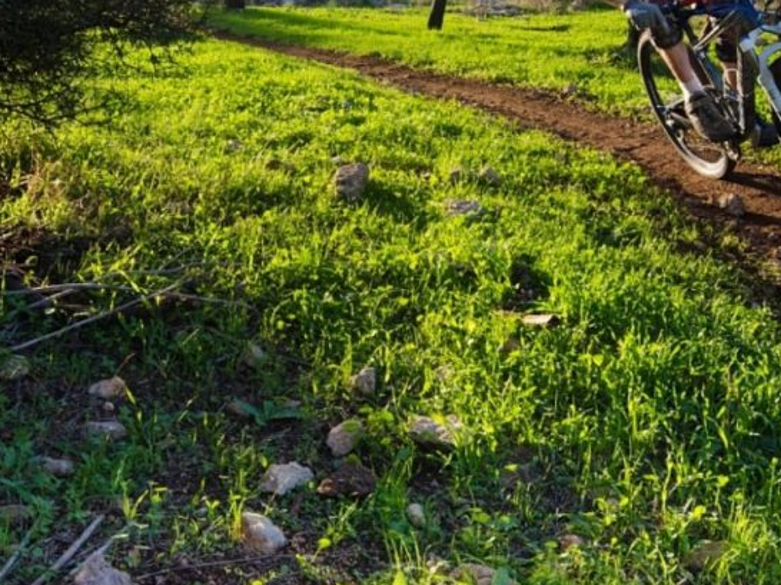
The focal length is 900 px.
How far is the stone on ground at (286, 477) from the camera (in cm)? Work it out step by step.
Edges: (261, 490), (310, 469)
Real size ≈ 16.2 cm
Size in pixels = √((310 − 261)² + (490 − 469)²) = 53 px
Distance from the camera = focal length × real size ÷ size in pixels = 900 × 16.2 ÷ 53 = 275.1 cm
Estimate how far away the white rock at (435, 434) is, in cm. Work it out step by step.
Edges: (407, 426), (458, 438)
Real size ≈ 17.1 cm
Size in pixels = √((458 − 407)² + (438 − 426)²) = 52 px
Distance from the camera = focal length × real size ÷ size in pixels = 900 × 17.1 ÷ 52 = 296.0 cm
